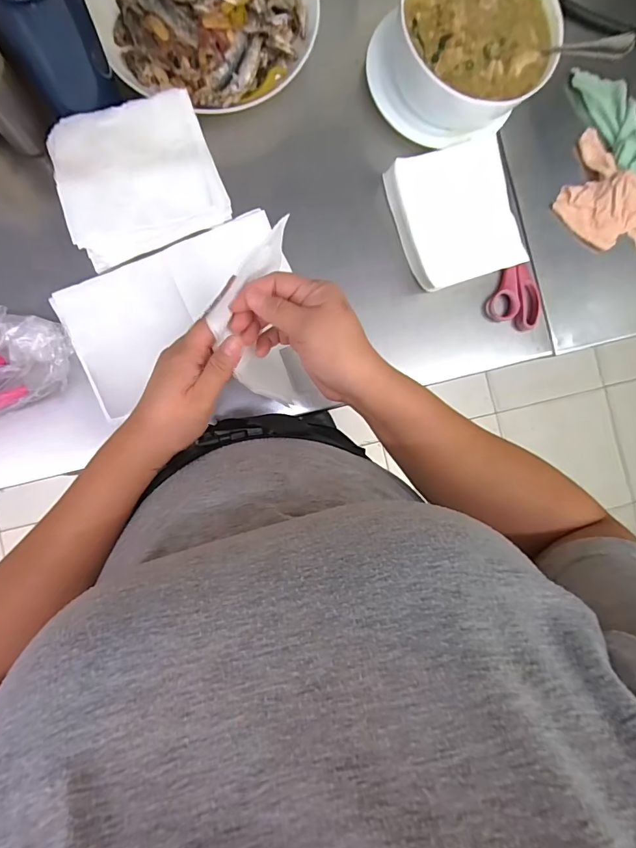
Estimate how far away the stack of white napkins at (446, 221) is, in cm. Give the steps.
Endpoints: (434, 151), (472, 280)
Real size ≈ 16.0 cm
Apparent size = √((472 − 434)² + (280 − 151)²) = 134 px
Focal length ≈ 420 px
Depth = focal length × real size / apparent size = 420 × 16.0 / 134 = 50.1 cm
